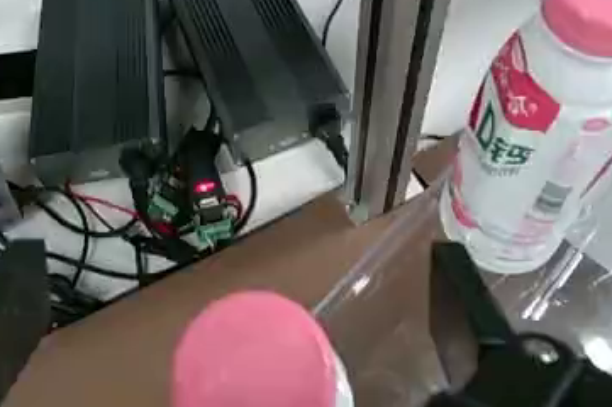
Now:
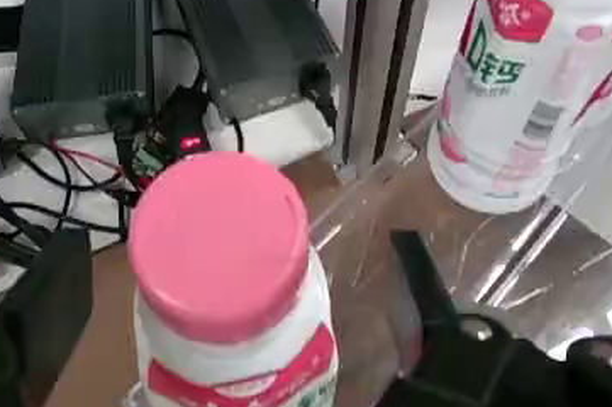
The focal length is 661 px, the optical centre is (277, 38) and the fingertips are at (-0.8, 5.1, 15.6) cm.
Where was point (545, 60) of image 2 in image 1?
[552, 147]
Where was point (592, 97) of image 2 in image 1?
[600, 172]
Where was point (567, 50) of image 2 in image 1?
[573, 139]
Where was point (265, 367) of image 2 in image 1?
out of view
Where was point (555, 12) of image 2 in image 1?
[561, 107]
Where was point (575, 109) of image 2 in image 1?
[583, 185]
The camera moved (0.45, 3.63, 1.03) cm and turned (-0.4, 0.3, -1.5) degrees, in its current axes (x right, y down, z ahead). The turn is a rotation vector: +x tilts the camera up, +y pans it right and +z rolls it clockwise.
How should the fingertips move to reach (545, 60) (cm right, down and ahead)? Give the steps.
Same point in image 1: (552, 147)
Lens distortion: small
With the camera's turn undone = (552, 147) rotated by (0.4, -0.3, 1.5) degrees = (545, 149)
Parallax in y = 149 - 60 = 89 px
Pixels from centre = 149 - 38 = 111 px
Depth = (focal length · move down - pixels from centre · move ahead) / parallax = (661 · 3.63 - 111 · 1.03) / 89 = (2399.43 - 114.33) / 89 = 2285.1 / 89 = 25.7 cm
Right of the camera = (x - centre x) · depth / focal length = (545 - 277) · 25.7 / 661 = 10.4 cm
Down from the camera = (y - centre y) · depth / focal length = (60 - 38) · 25.7 / 661 = 0.9 cm
Offset = (right, down, depth) - fingertips = (10.4, 0.9, 25.7) - (-0.8, 5.1, 15.6) = (11.2, -4.2, 10.1) cm
Would closing now pinch that exact spot? no
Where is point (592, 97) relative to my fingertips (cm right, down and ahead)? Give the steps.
Same point in image 1: (600, 172)
Lens distortion: small
With the camera's turn undone = (600, 172) rotated by (0.4, -0.3, 1.5) degrees = (592, 175)
Parallax in y = 175 - 97 = 78 px
Pixels from centre = 175 - 38 = 137 px
Depth = (focal length · move down - pixels from centre · move ahead) / parallax = (661 · 3.63 - 137 · 1.03) / 78 = (2399.43 - 141.11) / 78 = 2258.32 / 78 = 29.0 cm
Right of the camera = (x - centre x) · depth / focal length = (592 - 277) · 29.0 / 661 = 13.8 cm
Down from the camera = (y - centre y) · depth / focal length = (97 - 38) · 29.0 / 661 = 2.6 cm
Offset = (right, down, depth) - fingertips = (13.8, 2.6, 29.0) - (-0.8, 5.1, 15.6) = (14.6, -2.5, 13.4) cm
Would closing now pinch that exact spot? no
